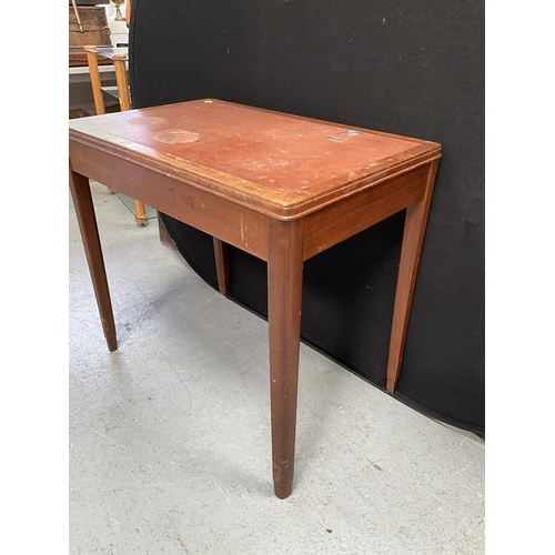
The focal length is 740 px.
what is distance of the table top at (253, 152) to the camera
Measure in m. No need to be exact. Looks like 2.03 m.
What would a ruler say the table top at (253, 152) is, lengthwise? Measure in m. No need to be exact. It's 1.01 m long.
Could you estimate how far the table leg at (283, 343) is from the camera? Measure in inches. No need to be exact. The depth is 76 in.
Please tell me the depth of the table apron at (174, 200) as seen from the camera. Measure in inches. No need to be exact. Its depth is about 80 in.
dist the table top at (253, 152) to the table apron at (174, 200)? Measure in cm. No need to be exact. That's roughly 25 cm.
